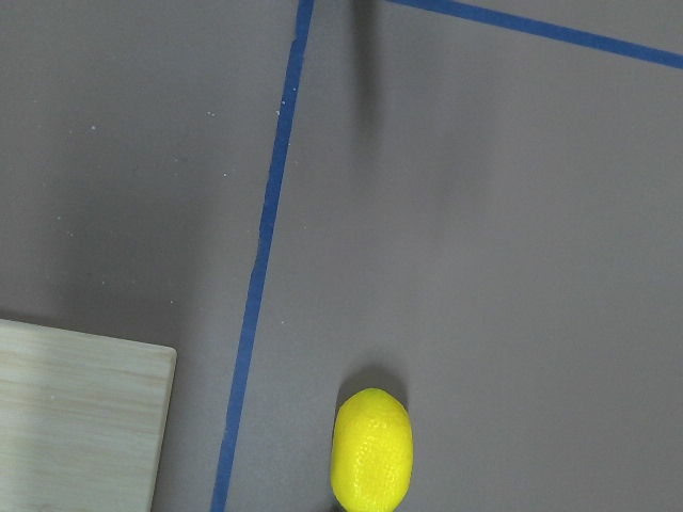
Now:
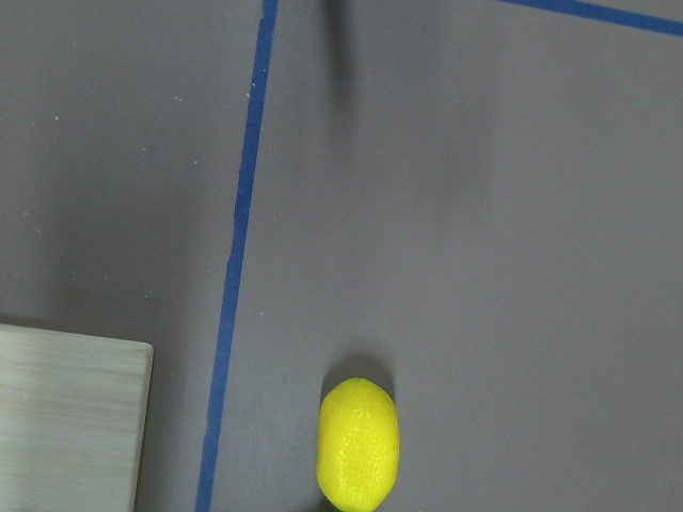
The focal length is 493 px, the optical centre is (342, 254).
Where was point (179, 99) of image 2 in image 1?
[212, 114]
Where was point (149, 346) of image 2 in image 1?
[173, 350]
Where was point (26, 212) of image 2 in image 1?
[59, 217]
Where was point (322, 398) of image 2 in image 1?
[339, 406]
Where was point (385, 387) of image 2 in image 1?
[399, 398]
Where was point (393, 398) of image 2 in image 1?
[406, 408]
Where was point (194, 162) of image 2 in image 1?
[224, 175]
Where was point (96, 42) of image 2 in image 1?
[134, 56]
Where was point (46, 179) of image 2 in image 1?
[80, 186]
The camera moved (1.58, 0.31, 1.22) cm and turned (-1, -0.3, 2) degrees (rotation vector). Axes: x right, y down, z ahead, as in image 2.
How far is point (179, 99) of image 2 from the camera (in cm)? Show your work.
Same point in image 1: (212, 114)
Lens distortion: small
Without the rotation = (212, 114) rotated by (1, 0.3, -2) degrees = (209, 109)
Shift in x = 209 - 179 = 30 px
Pixels from centre = 209 - 342 = -133 px
Depth = (focal length · move right - pixels from centre · move ahead) / shift = (493 · 1.58 - (-133) · 1.22) / 30 = (778.94 - (-162.26)) / 30 = 941.2 / 30 = 31.4 cm
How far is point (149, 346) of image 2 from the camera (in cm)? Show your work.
Same point in image 1: (173, 350)
Lens distortion: small
Without the rotation = (173, 350) rotated by (1, 0.3, -2) degrees = (180, 347)
Shift in x = 180 - 149 = 31 px
Pixels from centre = 180 - 342 = -162 px
Depth = (focal length · move right - pixels from centre · move ahead) / shift = (493 · 1.58 - (-162) · 1.22) / 31 = (778.94 - (-197.64)) / 31 = 976.58 / 31 = 31.5 cm
